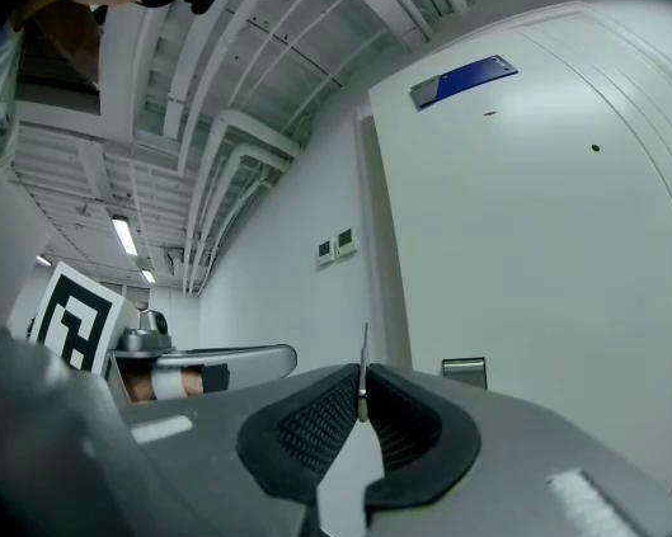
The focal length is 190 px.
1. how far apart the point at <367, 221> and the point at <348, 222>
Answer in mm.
83 mm
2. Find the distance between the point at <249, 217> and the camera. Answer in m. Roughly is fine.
1.59 m
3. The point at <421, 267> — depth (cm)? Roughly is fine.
33 cm
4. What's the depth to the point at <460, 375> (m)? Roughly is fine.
0.24 m
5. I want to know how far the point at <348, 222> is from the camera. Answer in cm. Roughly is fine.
61 cm
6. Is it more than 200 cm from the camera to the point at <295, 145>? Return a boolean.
false
